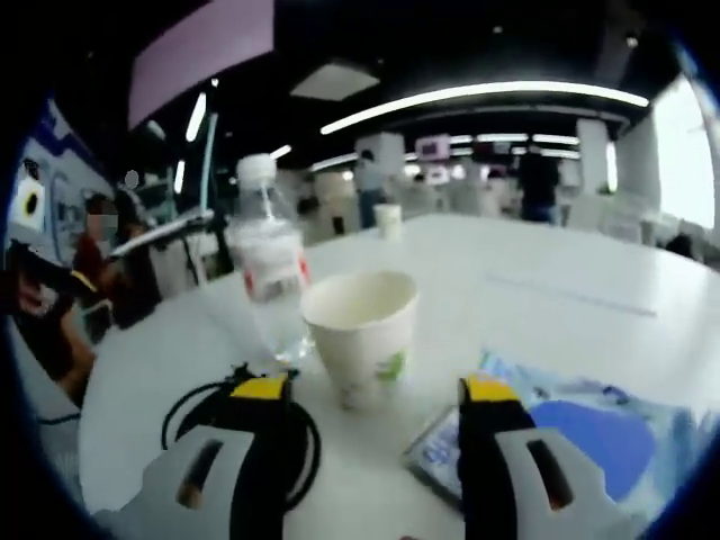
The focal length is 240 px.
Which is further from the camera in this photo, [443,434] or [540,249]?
[540,249]

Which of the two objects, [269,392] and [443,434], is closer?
[269,392]

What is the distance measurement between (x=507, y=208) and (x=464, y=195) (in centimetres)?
61.0

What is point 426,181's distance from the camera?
3.242 metres

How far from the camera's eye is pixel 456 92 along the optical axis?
2.743 m

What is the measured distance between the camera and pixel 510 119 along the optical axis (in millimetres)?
3800

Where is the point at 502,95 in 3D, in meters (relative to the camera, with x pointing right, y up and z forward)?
(2.521, 3.457, 3.105)

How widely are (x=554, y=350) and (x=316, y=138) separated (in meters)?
5.835

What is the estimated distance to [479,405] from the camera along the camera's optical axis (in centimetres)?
7.5

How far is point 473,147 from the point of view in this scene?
267.5 cm

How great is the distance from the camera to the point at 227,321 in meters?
0.276

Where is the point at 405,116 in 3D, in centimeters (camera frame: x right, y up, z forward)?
(76.9, 354.7, 448.3)

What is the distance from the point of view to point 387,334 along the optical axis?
0.113 metres

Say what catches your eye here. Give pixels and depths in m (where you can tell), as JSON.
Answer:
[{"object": "water bottle", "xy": [270, 269]}, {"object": "table", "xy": [586, 281]}, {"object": "paper cup", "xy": [360, 334], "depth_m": 0.108}]

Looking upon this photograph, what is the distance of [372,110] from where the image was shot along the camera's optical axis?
3.695 m

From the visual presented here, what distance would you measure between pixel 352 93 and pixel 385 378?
12.640 ft

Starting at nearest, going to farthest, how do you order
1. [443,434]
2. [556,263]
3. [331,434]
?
1. [443,434]
2. [331,434]
3. [556,263]

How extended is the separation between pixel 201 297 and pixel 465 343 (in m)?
0.433
